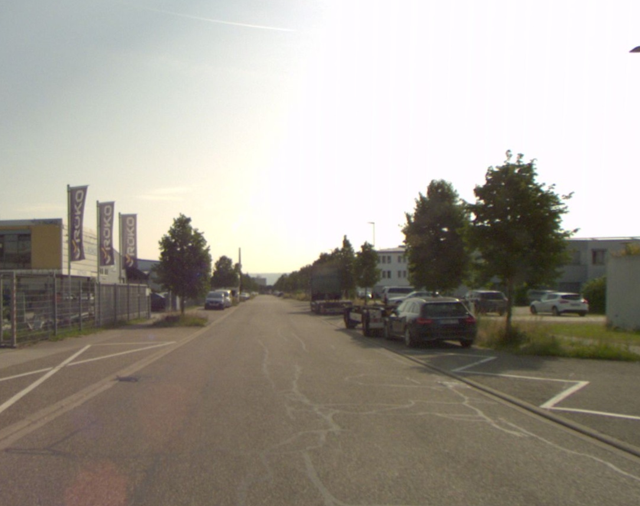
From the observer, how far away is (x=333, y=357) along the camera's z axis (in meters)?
15.5

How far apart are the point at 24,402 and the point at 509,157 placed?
50.0 feet

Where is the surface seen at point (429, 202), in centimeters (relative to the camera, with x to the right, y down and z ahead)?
(407, -198, 2414)

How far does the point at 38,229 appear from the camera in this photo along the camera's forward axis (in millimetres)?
41411

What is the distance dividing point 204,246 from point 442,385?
1882 cm

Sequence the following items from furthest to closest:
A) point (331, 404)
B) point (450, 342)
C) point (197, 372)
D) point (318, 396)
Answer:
point (450, 342)
point (197, 372)
point (318, 396)
point (331, 404)

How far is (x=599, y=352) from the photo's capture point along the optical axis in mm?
15061

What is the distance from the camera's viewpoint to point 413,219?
82.1ft

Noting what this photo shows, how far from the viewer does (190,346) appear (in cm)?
1837

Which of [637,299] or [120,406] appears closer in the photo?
[120,406]

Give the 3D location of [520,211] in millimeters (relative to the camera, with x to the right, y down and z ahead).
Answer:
(5319, -1082, 17321)

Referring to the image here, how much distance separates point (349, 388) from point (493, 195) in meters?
9.76

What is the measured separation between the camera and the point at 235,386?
32.1 ft

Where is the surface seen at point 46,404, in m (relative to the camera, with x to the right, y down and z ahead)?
(-4.20, 2.33, 7.41)

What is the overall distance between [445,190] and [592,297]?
25.1m

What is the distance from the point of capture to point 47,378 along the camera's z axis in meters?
9.50

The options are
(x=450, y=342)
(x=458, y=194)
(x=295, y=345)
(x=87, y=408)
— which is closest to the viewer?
(x=87, y=408)

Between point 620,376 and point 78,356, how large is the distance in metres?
12.1

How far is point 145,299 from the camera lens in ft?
103

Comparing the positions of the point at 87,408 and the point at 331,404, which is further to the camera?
the point at 331,404

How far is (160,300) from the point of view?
43.4 meters

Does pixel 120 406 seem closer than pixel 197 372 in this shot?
Yes

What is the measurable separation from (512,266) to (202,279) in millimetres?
15282
